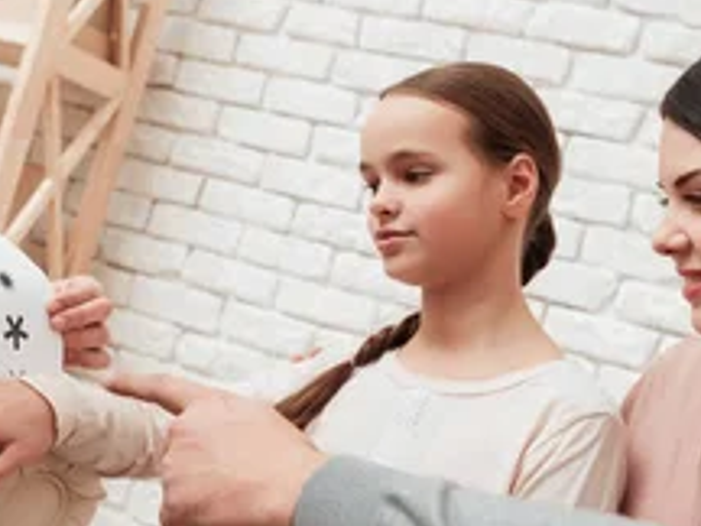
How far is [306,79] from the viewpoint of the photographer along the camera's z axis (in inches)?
108

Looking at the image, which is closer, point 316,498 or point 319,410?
point 316,498

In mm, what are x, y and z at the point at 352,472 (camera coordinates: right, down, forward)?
(1, 128, 857)

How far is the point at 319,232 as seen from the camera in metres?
2.70

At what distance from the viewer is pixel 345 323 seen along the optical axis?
266cm

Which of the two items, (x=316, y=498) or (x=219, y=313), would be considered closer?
(x=316, y=498)

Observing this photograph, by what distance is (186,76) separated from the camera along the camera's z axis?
285cm

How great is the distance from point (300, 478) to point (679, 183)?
1.94 ft

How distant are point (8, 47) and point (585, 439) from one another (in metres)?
1.64

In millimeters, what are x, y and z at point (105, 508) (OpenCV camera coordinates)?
(-483, 484, 2792)

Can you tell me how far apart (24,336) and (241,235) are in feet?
4.36

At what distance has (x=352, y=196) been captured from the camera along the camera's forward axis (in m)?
2.68

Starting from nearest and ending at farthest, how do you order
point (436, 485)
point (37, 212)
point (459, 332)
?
point (436, 485), point (459, 332), point (37, 212)

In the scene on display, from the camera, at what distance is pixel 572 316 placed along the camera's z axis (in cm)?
246

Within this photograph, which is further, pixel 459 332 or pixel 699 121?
pixel 459 332

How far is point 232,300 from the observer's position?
9.06 feet

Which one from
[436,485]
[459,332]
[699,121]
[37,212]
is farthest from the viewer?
[37,212]

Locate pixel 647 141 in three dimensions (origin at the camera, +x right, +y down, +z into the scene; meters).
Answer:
(0.52, -0.21, 2.44)

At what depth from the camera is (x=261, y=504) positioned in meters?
0.89

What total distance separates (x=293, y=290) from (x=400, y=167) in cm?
119

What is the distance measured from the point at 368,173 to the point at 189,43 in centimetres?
138

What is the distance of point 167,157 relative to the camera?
286 cm

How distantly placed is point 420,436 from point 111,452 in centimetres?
32
